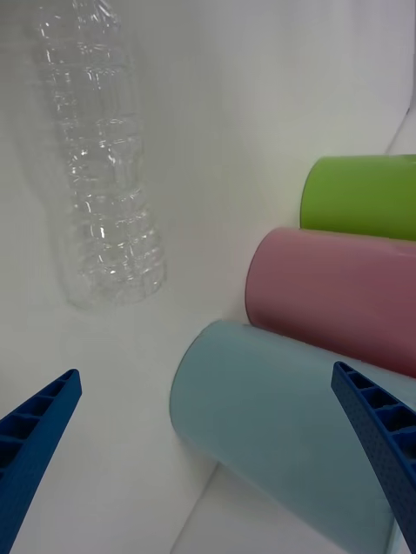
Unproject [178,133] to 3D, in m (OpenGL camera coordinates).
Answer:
(-0.025, 0.125, -0.298)

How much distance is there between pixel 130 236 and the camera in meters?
0.282

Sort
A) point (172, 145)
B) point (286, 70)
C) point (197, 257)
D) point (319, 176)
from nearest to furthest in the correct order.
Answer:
point (172, 145) < point (197, 257) < point (286, 70) < point (319, 176)

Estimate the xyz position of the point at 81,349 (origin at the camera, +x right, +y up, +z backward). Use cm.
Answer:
(-10.0, -5.7, -26.8)

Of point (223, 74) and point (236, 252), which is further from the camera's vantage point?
point (236, 252)

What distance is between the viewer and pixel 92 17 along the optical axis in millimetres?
221

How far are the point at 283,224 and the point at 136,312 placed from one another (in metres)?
0.263

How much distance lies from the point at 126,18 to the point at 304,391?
0.321 m

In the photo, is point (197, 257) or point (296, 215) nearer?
point (197, 257)

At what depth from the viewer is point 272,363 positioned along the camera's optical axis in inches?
12.91

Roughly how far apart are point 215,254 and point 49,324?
7.41 inches

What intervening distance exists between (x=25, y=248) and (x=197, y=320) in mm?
198

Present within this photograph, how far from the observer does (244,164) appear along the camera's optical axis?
380mm

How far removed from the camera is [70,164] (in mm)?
230

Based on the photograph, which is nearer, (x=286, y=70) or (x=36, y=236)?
(x=36, y=236)

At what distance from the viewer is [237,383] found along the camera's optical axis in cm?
32.6

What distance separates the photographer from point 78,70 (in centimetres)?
22.1

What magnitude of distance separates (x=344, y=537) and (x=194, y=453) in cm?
21.2

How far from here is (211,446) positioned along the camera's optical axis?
1.102 feet

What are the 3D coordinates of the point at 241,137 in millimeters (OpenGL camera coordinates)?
(36, 149, -366)

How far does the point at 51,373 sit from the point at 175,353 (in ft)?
0.441

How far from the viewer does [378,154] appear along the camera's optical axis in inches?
29.19

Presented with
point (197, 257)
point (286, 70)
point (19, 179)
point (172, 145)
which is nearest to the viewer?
point (19, 179)
